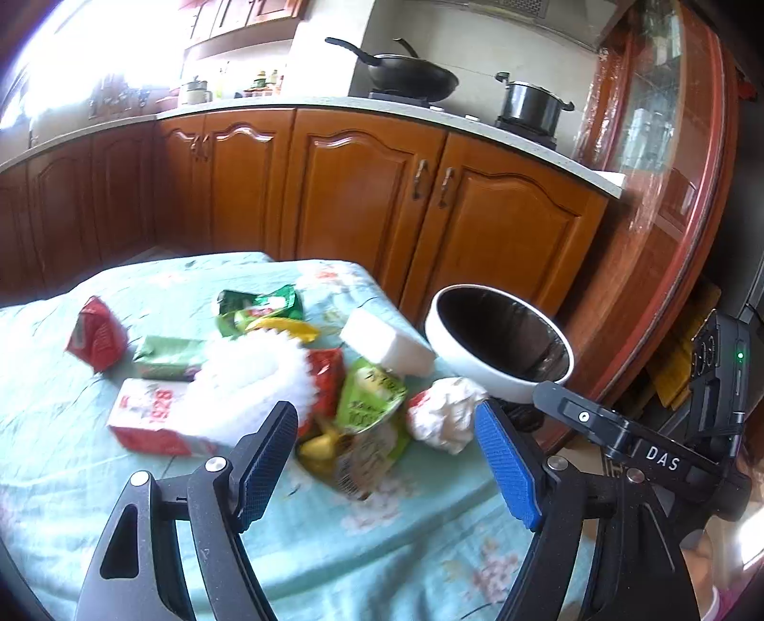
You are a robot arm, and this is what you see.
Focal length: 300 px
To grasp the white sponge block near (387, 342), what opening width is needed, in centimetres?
About 3.0 cm
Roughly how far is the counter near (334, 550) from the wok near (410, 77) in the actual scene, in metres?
About 1.041 m
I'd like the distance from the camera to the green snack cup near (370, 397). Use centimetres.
About 20.3 cm
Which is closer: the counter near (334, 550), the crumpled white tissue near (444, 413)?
The counter
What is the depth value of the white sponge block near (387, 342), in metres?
About 0.203 m
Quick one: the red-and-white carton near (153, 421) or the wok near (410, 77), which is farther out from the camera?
The wok
